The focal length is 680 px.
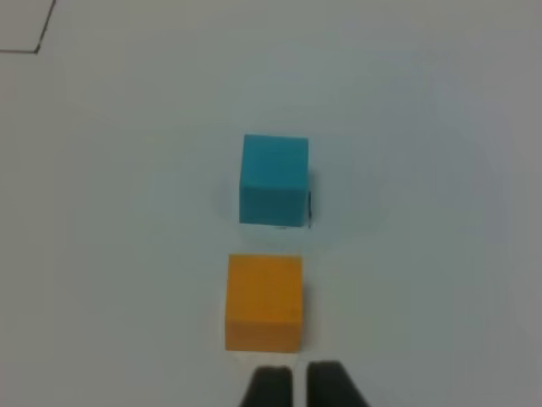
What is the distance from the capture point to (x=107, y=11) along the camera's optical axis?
551mm

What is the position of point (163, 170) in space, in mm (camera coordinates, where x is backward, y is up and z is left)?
(-454, 22, 71)

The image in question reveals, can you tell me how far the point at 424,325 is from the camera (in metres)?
0.391

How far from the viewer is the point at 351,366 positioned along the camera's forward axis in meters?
0.375

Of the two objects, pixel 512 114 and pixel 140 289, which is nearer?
pixel 140 289

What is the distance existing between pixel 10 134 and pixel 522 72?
37.7 centimetres

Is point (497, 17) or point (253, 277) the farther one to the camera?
point (497, 17)

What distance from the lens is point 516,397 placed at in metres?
0.368

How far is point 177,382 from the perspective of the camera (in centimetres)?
36.5

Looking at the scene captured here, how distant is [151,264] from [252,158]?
8.8 cm

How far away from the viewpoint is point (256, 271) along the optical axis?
0.366 metres

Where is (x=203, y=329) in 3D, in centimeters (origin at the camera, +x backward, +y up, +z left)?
(-38.4, -7.1, 3.8)

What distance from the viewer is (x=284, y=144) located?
16.65 inches

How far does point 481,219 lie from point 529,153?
72 mm

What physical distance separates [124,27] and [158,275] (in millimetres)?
230

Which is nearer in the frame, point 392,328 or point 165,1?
point 392,328

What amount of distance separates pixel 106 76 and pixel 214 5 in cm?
11.6

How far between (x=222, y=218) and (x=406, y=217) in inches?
4.64

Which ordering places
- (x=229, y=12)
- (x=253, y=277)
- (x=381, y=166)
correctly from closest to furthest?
(x=253, y=277)
(x=381, y=166)
(x=229, y=12)

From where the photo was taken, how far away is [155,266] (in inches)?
16.08

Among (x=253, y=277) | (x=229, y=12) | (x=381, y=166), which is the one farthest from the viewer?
(x=229, y=12)

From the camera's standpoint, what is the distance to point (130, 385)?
0.362 metres

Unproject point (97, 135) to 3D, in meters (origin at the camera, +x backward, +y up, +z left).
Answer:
(-0.470, 0.046, 0.119)
